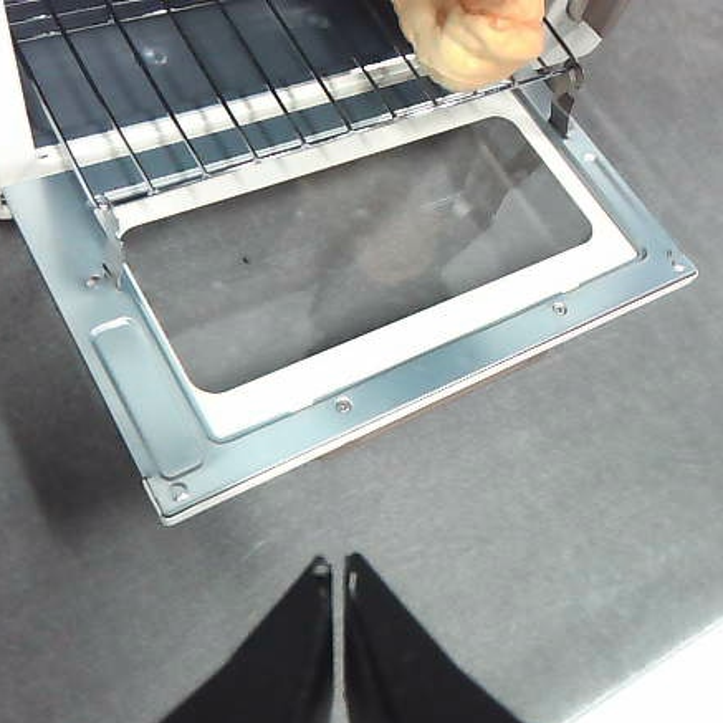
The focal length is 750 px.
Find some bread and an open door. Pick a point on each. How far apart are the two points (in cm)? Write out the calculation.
Bread: at (469, 33), depth ≈ 30.9 cm
Open door: at (344, 406), depth ≈ 31.1 cm
Difference across the image ≈ 16.1 cm
Depth difference = 31.1 - 30.9 = 0.2 cm
Total distance = √(difference across the image² + depth difference²) = √(16.1² + 0.2²) = 16.1 cm
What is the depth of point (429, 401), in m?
0.322
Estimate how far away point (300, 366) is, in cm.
31.6
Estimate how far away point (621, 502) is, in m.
0.367
